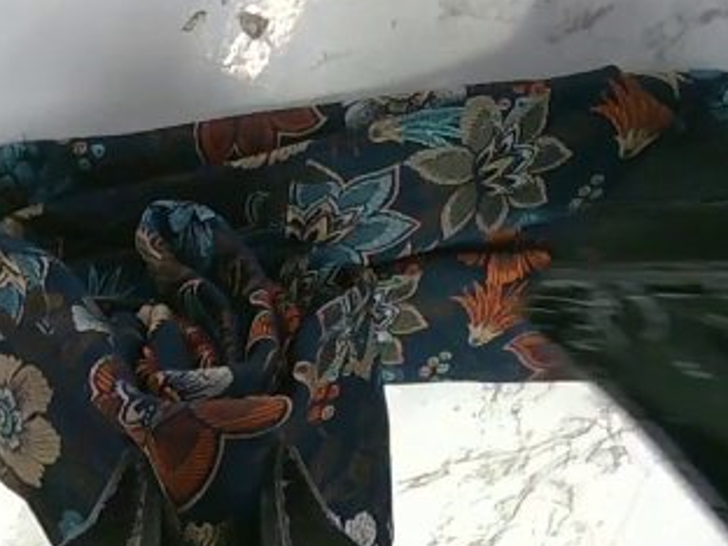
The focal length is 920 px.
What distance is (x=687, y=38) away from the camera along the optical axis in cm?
21.4

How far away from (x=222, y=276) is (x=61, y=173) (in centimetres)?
4.5

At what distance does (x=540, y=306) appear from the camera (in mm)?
182

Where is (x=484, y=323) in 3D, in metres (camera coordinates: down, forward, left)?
(0.012, 0.219, -0.027)

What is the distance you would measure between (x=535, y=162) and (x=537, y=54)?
0.076ft

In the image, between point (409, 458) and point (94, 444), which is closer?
point (94, 444)

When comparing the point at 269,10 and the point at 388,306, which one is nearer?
the point at 269,10

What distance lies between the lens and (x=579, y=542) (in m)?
0.30

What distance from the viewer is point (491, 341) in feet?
0.73

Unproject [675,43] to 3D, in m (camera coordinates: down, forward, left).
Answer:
(-0.049, 0.213, -0.066)

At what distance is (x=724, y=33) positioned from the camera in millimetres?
216

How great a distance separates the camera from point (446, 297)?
0.21 metres

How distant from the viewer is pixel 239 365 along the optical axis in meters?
0.14

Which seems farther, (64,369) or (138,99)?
(138,99)

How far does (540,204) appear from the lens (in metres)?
0.21

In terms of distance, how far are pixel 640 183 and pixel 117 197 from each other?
0.375ft

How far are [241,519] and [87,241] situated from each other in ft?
0.25

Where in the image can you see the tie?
(260, 260)
